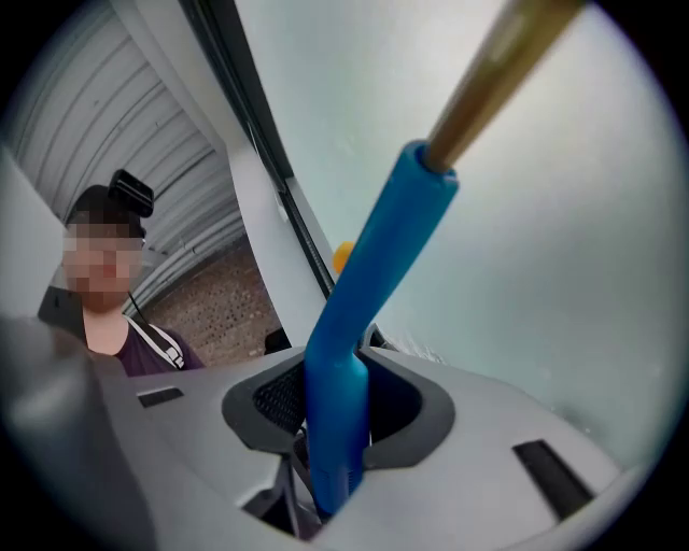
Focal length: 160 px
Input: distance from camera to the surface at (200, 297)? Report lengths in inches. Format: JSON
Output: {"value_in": 69}
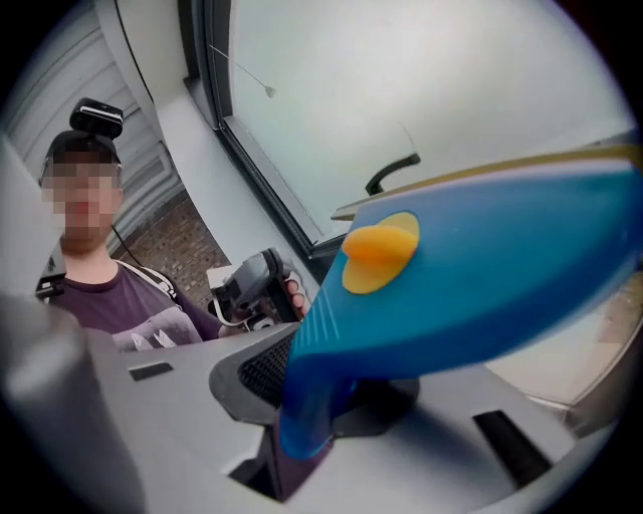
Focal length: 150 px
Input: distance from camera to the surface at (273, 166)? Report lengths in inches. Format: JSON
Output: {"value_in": 22}
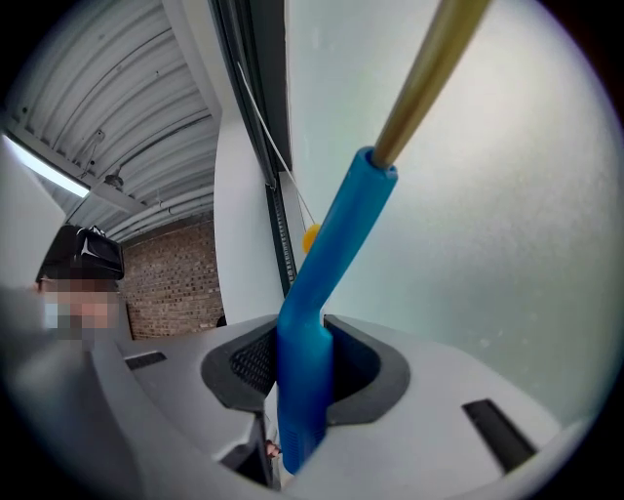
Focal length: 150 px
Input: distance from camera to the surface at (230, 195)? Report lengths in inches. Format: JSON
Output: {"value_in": 22}
